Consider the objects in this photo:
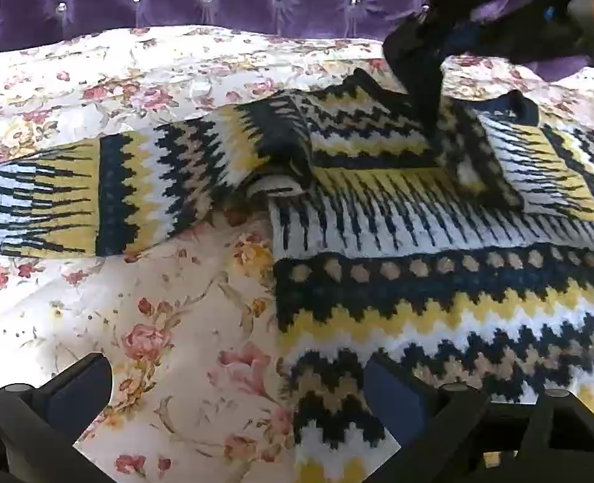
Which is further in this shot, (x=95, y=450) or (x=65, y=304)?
(x=65, y=304)

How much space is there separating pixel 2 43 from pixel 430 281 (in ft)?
1.870

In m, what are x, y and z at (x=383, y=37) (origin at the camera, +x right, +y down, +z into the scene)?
(0.115, -0.259, 0.546)

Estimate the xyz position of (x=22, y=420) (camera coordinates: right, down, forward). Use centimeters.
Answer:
(-5.2, 3.5, 7.3)

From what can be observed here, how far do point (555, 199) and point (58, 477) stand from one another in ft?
1.062

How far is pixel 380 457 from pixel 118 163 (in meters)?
0.229

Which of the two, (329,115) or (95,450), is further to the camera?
(329,115)

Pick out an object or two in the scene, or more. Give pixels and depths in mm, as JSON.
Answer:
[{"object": "sweater", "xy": [493, 276], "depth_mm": 230}]

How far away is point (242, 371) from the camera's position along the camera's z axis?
0.172 m

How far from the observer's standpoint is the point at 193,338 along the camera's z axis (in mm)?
183

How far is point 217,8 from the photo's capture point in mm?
527

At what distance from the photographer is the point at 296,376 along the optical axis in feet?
0.549

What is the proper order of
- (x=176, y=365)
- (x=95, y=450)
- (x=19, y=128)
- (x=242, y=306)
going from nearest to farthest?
(x=95, y=450) → (x=176, y=365) → (x=242, y=306) → (x=19, y=128)

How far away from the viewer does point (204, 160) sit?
27.3cm

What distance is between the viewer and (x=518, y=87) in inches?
19.25

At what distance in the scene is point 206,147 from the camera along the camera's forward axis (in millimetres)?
282

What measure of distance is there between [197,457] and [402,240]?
149 millimetres

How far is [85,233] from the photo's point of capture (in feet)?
0.754
